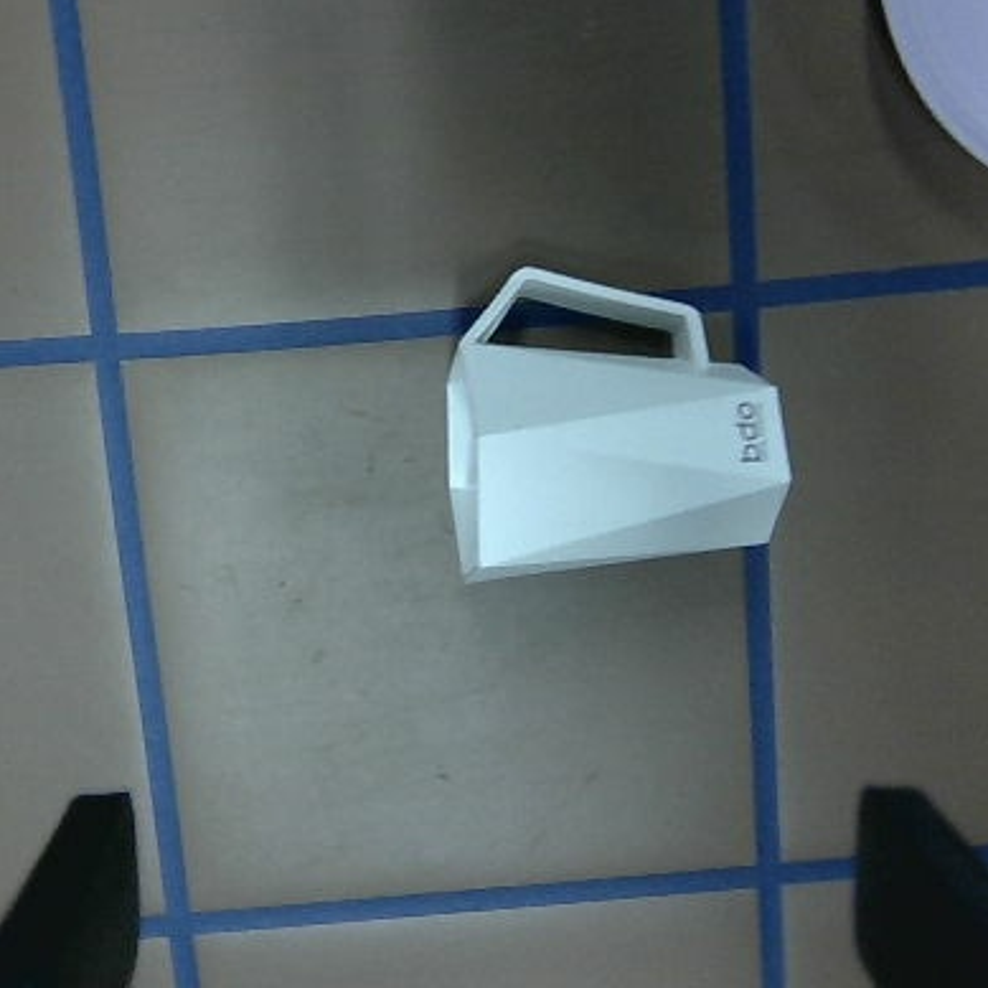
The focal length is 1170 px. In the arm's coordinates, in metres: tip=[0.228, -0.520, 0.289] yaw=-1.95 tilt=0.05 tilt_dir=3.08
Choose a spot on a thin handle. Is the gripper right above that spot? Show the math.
Thin handle: at (605, 285)
Where the gripper would land: (431, 417)
Offset right in the picture ≈ 0.063 m
Offset up in the picture ≈ 0.051 m
Picture right, in the arm's axes = (cos(yaw), sin(yaw)) = (cos(-1.95), sin(-1.95)) = (-0.370, -0.929)
Picture up, in the arm's axes = (-sin(yaw), cos(yaw)) = (0.929, -0.370)
Move = offset right × picture right + offset up × picture up = 0.063 × (-0.370, -0.929) + 0.051 × (0.929, -0.370) = (0.024, -0.077) m
Goal = tip + move = (0.228, -0.520) + (0.024, -0.077) = (0.252, -0.597) m
Length of the move = √(0.024² + (-0.077)²) = 0.081 m
Lined up (within 0.02 m)? 0.081 ≥ 0.02, so no
